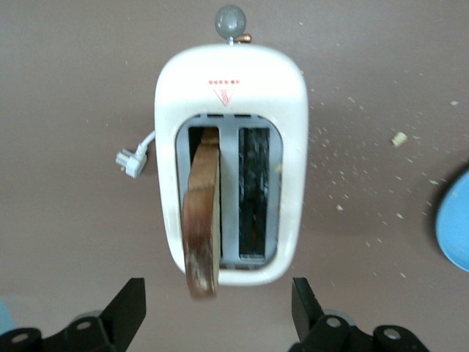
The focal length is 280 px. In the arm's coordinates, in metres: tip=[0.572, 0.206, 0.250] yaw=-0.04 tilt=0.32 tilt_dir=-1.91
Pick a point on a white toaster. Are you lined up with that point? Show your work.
White toaster: at (293, 110)
Going straight down, the gripper lands at: (236, 204)
Gap right in the picture ~ 0.046 m
Gap up in the picture ~ 0.085 m
Picture right, in the arm's axes = (cos(yaw), sin(yaw)) = (cos(-0.04), sin(-0.04)) = (0.999, -0.040)
Picture up, in the arm's axes = (-sin(yaw), cos(yaw)) = (0.040, 0.999)
Move = gap right * picture right + gap up * picture up = 0.046 * (0.999, -0.040) + 0.085 * (0.040, 0.999) = (0.049, 0.083) m
Target = tip + move = (0.572, 0.206) + (0.049, 0.083) = (0.621, 0.289) m
Length of the move = sqrt(0.049**2 + 0.083**2) = 0.096 m
Lined up (within 0.02 m)? 0.096 >= 0.02, so no
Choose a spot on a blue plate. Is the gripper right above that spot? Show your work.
Blue plate: at (454, 228)
Going straight down, the gripper lands at: (236, 204)
Gap right in the picture ~ 0.301 m
Gap up in the picture ~ -0.106 m
Picture right, in the arm's axes = (cos(yaw), sin(yaw)) = (cos(-0.04), sin(-0.04)) = (0.999, -0.040)
Picture up, in the arm's axes = (-sin(yaw), cos(yaw)) = (0.040, 0.999)
Move = gap right * picture right + gap up * picture up = 0.301 * (0.999, -0.040) + (-0.106) * (0.040, 0.999) = (0.296, -0.118) m
Target = tip + move = (0.572, 0.206) + (0.296, -0.118) = (0.868, 0.088) m
Length of the move = sqrt(0.296**2 + (-0.118)**2) = 0.319 m
Lined up (within 0.02 m)? 0.319 >= 0.02, so no
